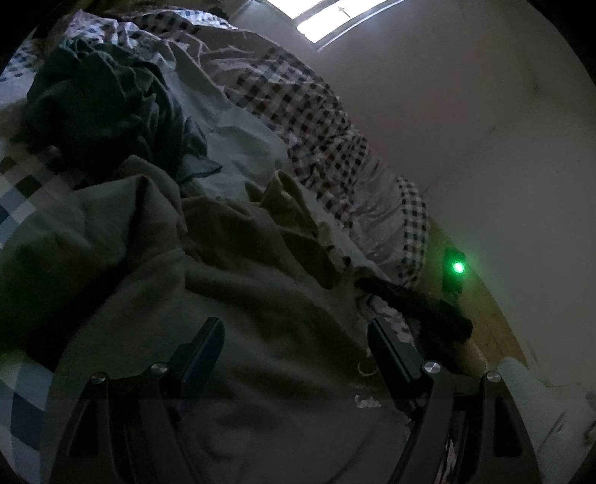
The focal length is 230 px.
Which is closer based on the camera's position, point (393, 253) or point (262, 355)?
point (262, 355)

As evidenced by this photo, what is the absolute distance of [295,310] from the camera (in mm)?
196

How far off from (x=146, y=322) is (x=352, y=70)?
1.284 metres

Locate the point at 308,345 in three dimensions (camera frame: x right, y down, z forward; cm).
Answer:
(0.9, 8.9, 18.6)

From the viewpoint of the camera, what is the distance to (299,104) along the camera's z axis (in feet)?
2.024

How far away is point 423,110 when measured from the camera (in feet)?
3.544

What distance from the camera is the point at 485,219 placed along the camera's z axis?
3.392 feet

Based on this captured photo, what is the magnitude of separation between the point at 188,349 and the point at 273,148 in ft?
1.291

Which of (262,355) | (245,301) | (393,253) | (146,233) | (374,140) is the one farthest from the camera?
(374,140)

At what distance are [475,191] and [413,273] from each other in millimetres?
930

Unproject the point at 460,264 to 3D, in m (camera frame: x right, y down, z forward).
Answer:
(0.213, 0.025, 0.248)

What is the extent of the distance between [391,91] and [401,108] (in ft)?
0.389

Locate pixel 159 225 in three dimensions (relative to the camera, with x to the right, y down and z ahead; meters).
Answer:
(-0.082, -0.011, 0.121)

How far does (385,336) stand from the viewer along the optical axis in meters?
0.094

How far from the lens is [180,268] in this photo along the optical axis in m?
0.126

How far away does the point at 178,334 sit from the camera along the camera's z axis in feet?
0.352

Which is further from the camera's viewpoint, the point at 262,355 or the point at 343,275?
the point at 343,275

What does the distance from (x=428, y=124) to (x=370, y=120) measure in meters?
0.417

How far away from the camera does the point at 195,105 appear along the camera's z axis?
1.193 feet

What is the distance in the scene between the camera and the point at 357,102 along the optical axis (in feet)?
3.382

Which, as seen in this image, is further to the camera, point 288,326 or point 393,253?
point 393,253

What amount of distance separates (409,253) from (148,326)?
2.663 feet

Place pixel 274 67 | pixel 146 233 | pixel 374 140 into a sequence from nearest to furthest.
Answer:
pixel 146 233
pixel 274 67
pixel 374 140
